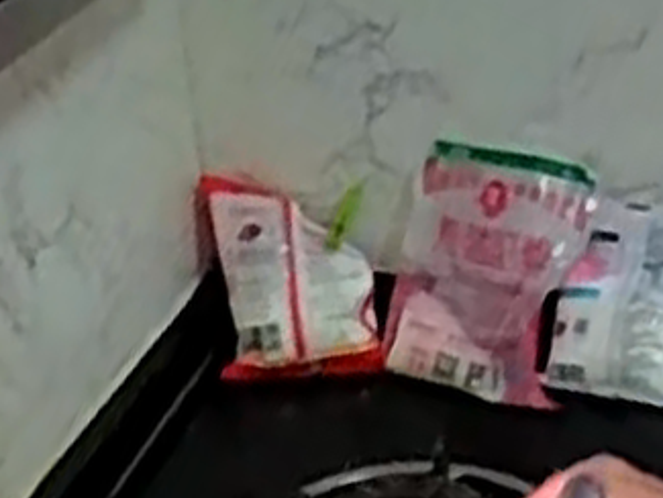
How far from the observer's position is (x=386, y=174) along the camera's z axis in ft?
4.50

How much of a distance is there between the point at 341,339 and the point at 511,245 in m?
0.17

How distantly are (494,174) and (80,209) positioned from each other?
0.37 meters

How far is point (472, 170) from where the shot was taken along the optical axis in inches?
51.60

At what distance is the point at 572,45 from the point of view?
1.31 meters

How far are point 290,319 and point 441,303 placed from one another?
0.14 metres

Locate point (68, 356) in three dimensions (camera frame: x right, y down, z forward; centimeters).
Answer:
(-20.0, 8.1, 113.7)

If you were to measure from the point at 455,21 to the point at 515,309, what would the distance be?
25.9cm

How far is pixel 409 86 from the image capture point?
1.33 metres

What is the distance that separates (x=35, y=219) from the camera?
1.09m

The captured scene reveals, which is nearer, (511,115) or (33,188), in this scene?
(33,188)

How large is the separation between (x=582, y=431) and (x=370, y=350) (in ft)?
0.65

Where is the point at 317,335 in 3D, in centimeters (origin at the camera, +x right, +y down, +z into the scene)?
(-1.3, 7.7, 133.0)

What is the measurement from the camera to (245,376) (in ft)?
4.39

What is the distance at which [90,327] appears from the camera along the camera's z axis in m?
1.19

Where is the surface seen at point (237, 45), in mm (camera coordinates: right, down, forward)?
(-84, -181, 1346)

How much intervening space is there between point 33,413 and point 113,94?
0.28 m

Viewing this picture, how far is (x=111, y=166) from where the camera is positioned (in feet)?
4.00

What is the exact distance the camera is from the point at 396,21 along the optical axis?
1314 mm

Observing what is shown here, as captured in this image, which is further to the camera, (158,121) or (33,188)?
(158,121)
